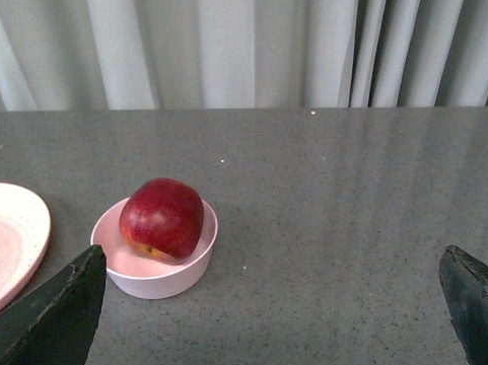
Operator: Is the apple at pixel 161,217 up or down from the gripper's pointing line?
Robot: Move the gripper down.
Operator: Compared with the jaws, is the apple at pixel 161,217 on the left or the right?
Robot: Left!
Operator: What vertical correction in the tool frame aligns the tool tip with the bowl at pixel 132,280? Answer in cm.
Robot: It's 18.8 cm down.
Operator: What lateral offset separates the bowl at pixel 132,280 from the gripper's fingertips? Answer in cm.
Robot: About 10.0 cm left.
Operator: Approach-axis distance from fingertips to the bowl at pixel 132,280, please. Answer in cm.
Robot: Approximately 17.4 cm.
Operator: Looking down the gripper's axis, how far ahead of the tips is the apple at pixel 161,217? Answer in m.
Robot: 0.217 m ahead.
